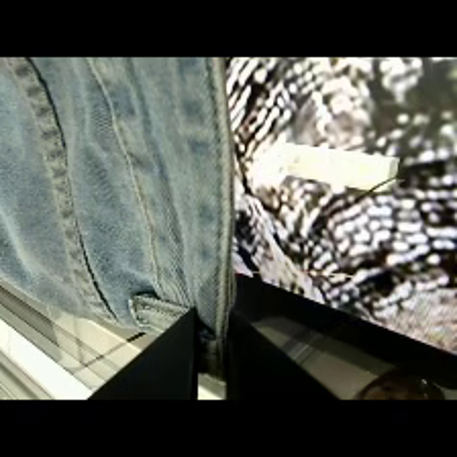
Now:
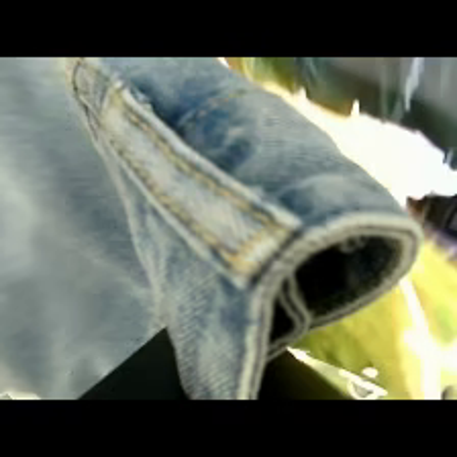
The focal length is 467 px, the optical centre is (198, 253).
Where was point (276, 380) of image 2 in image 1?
on the gripper
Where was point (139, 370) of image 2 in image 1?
on the gripper
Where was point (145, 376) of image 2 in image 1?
on the gripper
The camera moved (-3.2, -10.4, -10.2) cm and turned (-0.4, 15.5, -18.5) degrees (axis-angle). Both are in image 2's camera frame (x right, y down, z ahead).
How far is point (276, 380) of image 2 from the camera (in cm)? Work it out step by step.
In image 1: it moves with the camera, so can't triangulate
Depth by eye ≈ 10.5 cm
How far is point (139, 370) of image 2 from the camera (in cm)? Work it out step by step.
In image 1: it moves with the camera, so can't triangulate
Depth by eye ≈ 11.9 cm
